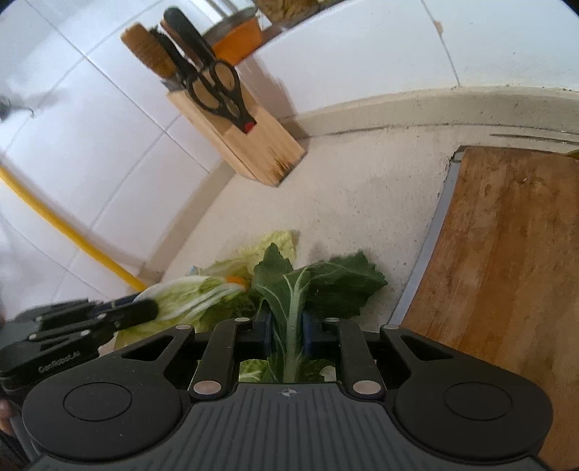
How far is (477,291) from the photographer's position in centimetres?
13.5

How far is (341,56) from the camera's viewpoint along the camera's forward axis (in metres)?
0.273

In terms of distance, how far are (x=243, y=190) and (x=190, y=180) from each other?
0.429 ft

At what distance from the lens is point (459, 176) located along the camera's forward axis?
0.607 feet

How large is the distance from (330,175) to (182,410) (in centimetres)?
32.0

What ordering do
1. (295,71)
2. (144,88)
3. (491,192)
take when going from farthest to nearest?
(144,88) > (295,71) > (491,192)

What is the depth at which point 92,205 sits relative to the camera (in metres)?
0.396

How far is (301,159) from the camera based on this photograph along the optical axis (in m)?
0.403

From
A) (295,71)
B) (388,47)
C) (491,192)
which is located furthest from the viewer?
(295,71)

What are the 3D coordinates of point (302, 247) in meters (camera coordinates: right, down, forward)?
(0.008, 0.000, 0.289)

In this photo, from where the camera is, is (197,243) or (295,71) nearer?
(295,71)

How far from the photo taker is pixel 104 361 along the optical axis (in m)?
0.059

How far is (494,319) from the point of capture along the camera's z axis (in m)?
0.119

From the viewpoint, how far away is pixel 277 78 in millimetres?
369

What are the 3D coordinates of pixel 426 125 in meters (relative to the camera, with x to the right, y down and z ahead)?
(0.160, -0.147, 0.276)

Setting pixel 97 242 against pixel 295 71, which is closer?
pixel 295 71

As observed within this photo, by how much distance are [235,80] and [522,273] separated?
1.240 ft

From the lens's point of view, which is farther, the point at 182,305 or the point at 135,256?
the point at 135,256

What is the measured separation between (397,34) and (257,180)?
322 mm

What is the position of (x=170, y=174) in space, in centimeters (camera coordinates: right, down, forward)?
(-24.4, -14.4, 48.1)

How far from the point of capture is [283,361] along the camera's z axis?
109 millimetres

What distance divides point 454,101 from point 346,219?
0.596 feet

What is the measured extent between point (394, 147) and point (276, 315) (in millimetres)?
258
